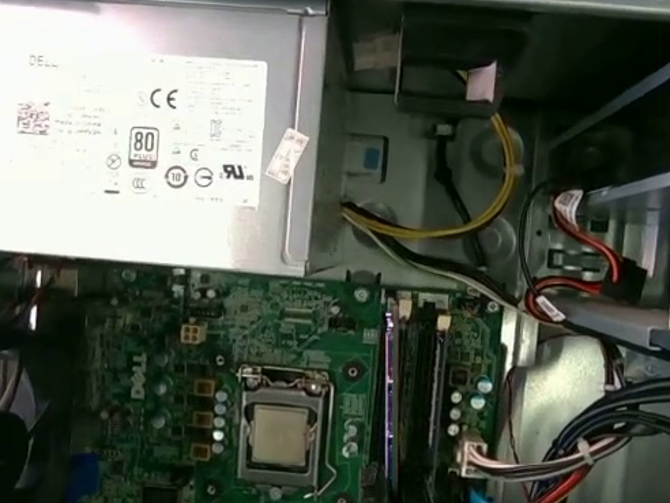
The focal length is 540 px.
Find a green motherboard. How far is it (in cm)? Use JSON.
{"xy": [232, 385], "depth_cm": 30.4}
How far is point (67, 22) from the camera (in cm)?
15.8
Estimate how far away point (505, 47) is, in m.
0.155
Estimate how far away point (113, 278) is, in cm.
30.5
